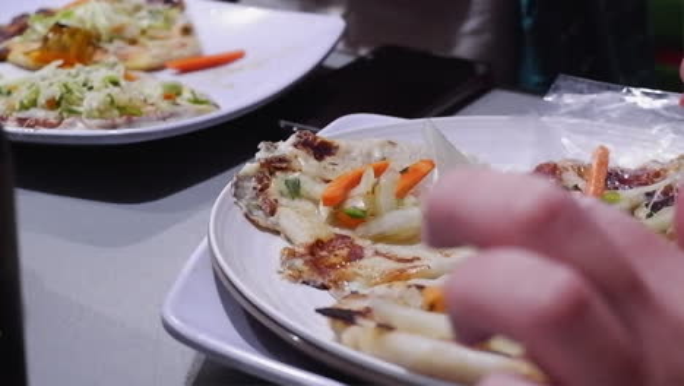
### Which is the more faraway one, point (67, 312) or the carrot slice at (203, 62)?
the carrot slice at (203, 62)

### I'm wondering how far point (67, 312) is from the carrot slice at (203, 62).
33.6cm

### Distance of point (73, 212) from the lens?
81.0cm

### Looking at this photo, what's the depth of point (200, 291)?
67.3cm

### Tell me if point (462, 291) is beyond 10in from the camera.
yes

